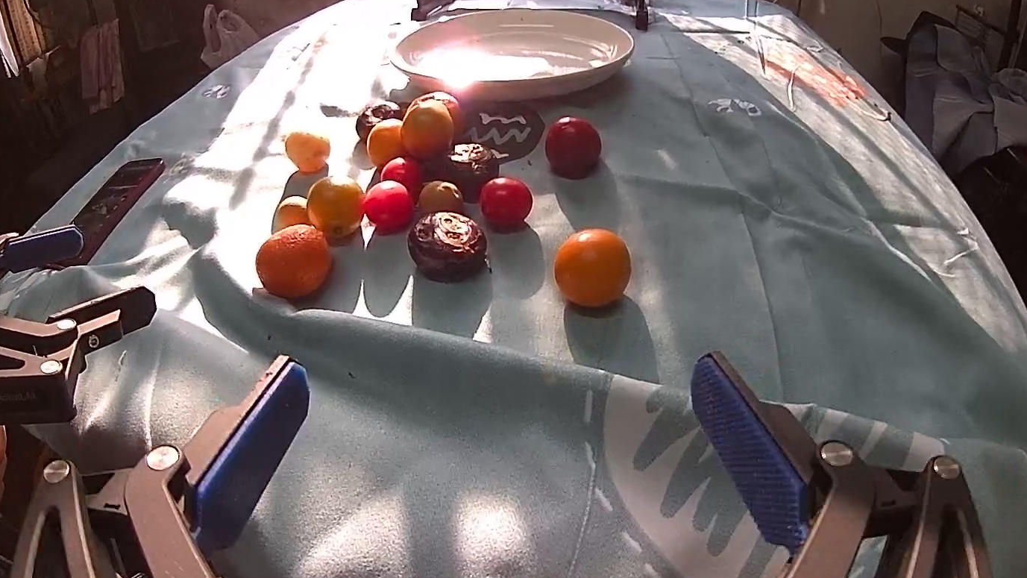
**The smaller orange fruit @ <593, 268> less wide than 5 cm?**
yes

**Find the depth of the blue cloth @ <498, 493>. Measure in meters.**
approximately 0.143 m

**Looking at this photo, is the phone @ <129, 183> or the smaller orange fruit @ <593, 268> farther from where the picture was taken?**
the phone

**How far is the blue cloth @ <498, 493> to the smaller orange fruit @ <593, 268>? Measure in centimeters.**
approximately 11.1 cm

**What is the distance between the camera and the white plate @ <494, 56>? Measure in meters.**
approximately 0.489 m

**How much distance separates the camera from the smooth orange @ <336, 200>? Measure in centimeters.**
approximately 26.5 cm

